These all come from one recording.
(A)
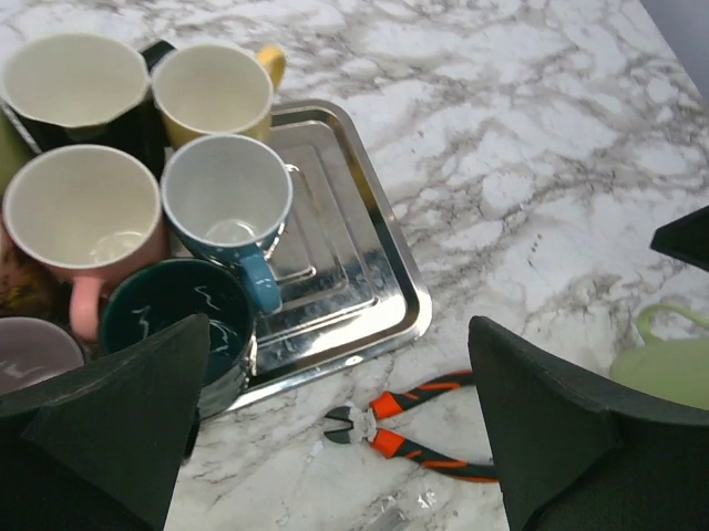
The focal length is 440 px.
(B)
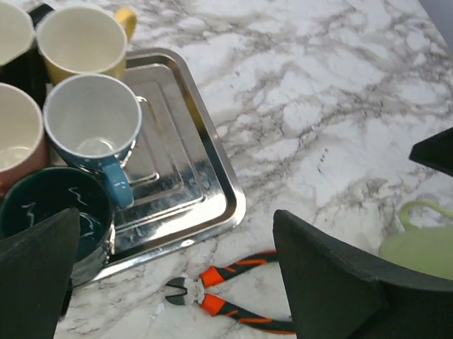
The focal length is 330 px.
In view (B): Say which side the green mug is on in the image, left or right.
right
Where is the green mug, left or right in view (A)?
right
